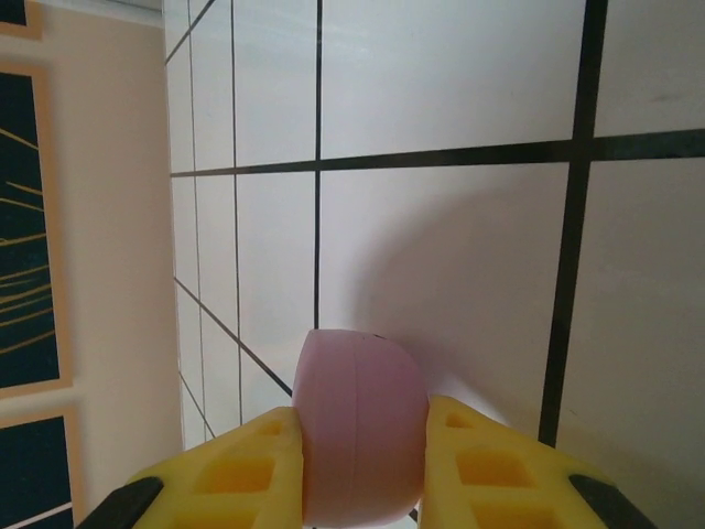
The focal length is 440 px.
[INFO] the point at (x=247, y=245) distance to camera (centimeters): 23.5
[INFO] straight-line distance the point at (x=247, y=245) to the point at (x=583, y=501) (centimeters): 20.3
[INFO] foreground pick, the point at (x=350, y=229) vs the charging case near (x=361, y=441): charging case near (x=361, y=441)
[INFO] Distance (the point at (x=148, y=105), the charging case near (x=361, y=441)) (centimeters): 48.8
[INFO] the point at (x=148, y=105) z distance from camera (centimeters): 46.4
